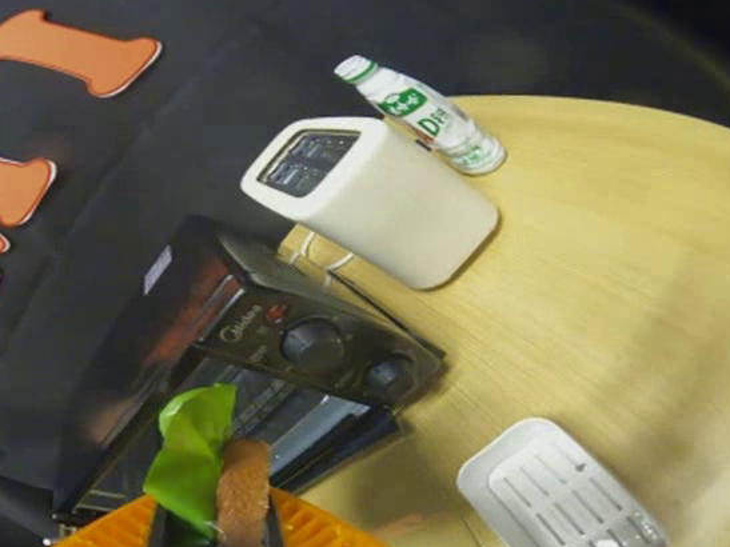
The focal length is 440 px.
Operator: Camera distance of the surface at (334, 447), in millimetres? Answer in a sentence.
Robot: Looking through the camera, the surface at (334, 447) is about 330 mm away.
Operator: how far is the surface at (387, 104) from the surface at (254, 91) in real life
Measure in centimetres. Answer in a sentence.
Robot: The distance separating the surface at (254, 91) and the surface at (387, 104) is roughly 30.1 cm.
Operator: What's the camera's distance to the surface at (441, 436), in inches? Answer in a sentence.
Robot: Looking through the camera, the surface at (441, 436) is about 12.1 in away.
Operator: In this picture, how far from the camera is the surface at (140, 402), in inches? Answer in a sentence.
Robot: In this image, the depth of the surface at (140, 402) is roughly 9.3 in.
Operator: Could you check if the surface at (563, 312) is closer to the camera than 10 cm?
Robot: No
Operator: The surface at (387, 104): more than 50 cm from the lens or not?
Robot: No
